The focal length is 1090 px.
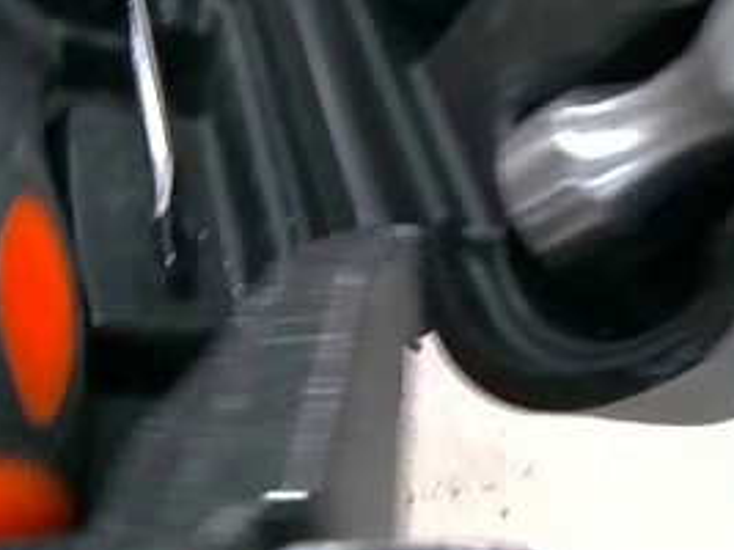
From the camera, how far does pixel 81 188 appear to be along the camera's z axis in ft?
0.52

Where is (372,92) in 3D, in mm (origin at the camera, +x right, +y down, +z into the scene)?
(1, -26, 151)

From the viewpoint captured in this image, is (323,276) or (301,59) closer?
(323,276)

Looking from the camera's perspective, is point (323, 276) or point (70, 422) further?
point (70, 422)

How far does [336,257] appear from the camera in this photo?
97 mm

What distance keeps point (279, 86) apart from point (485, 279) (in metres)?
0.06

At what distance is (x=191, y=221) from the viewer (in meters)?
0.16

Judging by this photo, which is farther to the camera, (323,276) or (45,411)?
(45,411)

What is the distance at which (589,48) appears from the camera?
11.9cm

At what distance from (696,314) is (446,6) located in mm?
64

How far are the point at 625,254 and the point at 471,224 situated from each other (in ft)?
0.07

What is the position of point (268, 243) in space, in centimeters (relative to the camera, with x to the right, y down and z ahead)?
(-1.3, -0.5, 15.1)

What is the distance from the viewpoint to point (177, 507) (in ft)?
0.23

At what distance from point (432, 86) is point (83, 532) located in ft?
0.23

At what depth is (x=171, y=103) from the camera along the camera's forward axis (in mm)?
176

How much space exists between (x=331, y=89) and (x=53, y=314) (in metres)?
0.05

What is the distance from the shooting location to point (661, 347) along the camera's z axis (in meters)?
0.11

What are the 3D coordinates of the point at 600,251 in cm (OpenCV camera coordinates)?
(2.7, -0.3, 12.2)

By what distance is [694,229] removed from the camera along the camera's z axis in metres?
0.12

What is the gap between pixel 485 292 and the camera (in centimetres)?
12.6
